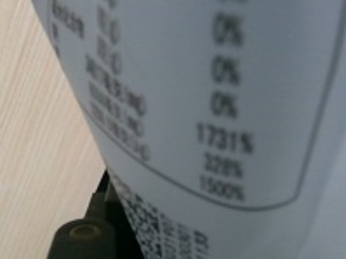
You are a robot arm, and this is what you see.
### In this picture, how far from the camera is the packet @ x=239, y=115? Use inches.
1.9 inches

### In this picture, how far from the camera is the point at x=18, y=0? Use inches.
9.7 inches

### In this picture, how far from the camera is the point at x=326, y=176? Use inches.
2.0 inches

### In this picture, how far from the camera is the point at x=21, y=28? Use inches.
10.3 inches

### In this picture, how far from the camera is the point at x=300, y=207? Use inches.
2.1 inches

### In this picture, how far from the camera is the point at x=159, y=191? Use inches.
2.4 inches

